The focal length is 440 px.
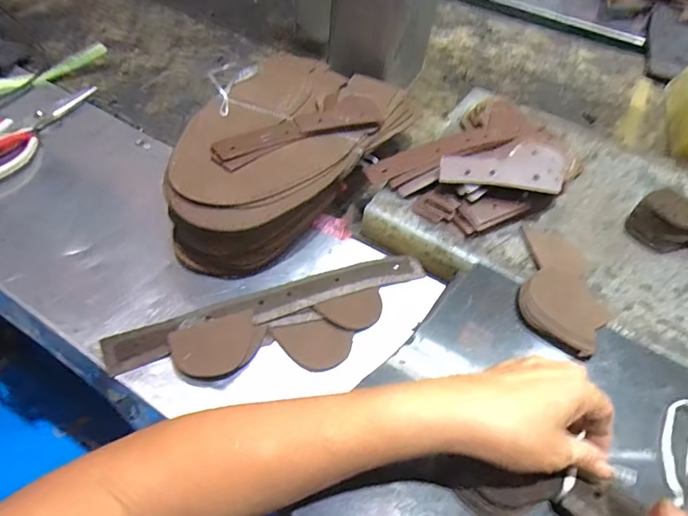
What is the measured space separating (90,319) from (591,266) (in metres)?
0.461

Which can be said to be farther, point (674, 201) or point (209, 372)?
point (674, 201)

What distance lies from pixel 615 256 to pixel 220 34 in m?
0.679

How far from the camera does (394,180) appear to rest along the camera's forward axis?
0.472 metres

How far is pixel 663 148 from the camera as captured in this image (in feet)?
2.085

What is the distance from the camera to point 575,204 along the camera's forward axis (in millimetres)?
488

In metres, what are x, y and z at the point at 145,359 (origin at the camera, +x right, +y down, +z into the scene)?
(-0.163, 0.083, 0.366)

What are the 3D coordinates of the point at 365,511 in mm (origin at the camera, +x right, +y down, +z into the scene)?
(14, 162, 285)

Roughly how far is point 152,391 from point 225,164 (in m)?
0.207

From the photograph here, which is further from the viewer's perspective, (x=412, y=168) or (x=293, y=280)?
(x=412, y=168)

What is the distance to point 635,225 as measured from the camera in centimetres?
45.3

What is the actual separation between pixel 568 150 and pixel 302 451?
1.640 feet

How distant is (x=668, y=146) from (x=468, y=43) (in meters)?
0.374

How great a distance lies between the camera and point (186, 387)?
0.354m

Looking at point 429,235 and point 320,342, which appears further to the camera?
point 429,235

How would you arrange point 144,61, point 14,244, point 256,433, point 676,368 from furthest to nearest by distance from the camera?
point 144,61 → point 14,244 → point 676,368 → point 256,433

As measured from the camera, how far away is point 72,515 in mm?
207

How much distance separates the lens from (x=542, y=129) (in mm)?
521

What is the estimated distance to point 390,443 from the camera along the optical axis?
0.778 feet

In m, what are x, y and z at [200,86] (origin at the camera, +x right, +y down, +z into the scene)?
(-0.206, -0.247, 0.638)

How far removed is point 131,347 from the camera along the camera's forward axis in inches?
14.31

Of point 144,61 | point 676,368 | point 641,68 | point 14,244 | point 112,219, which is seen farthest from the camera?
point 641,68

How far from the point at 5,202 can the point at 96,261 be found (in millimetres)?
142
